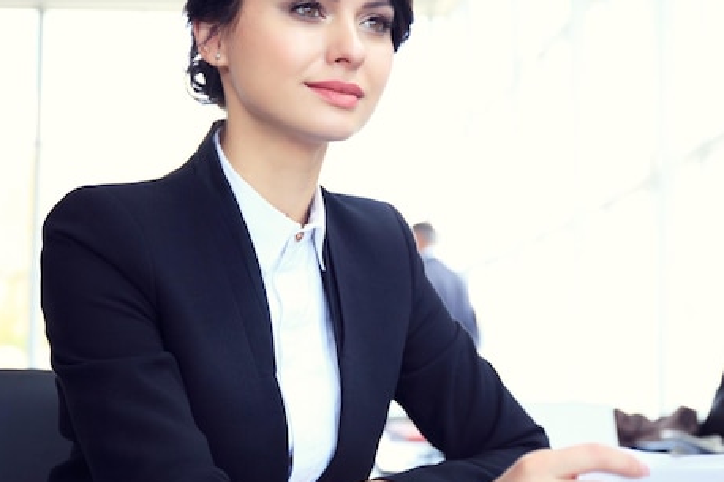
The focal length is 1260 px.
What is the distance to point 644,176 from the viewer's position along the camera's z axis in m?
8.02

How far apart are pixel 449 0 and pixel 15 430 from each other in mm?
13450

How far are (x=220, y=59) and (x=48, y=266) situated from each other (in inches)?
12.5

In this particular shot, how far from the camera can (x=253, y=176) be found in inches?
53.5

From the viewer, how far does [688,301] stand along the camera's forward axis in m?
7.45

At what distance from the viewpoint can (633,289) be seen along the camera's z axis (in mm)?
8478

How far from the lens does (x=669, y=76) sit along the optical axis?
7.57 meters

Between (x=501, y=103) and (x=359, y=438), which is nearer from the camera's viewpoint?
(x=359, y=438)

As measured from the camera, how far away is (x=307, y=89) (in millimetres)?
1292

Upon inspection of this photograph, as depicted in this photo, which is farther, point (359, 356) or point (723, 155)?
point (723, 155)

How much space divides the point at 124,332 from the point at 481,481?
403mm

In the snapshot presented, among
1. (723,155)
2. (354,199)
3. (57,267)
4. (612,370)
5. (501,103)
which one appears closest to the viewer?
(57,267)

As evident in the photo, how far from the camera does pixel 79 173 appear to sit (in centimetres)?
1382

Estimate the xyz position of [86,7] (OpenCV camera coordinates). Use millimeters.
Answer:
(-3003, -2549, 13958)

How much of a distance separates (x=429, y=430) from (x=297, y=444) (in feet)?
0.95

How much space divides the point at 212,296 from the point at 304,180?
0.20 metres

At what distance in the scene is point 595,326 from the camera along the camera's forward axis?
30.3ft

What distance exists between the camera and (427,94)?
46.9ft

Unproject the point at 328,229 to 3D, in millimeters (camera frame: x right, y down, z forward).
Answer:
(-38, -12, 1402)

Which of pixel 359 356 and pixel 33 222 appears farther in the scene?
pixel 33 222

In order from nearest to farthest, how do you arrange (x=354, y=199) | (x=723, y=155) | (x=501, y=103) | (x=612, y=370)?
(x=354, y=199)
(x=723, y=155)
(x=612, y=370)
(x=501, y=103)

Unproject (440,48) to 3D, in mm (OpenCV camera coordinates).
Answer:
(899, -2213, 14528)

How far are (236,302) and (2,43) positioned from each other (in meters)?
13.2
